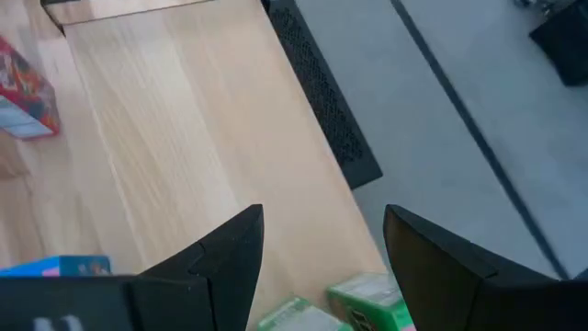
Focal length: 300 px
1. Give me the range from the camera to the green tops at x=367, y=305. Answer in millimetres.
187 millimetres
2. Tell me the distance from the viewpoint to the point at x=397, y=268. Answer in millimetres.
94 millimetres
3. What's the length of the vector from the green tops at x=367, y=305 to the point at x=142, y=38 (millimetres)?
309 millimetres
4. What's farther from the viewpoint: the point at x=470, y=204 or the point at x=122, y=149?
the point at x=470, y=204
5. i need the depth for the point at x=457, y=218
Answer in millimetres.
1466 millimetres
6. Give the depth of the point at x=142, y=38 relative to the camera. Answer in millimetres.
290 millimetres
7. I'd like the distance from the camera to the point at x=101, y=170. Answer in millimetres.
383 millimetres
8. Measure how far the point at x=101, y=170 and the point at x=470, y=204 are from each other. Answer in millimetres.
1610 millimetres
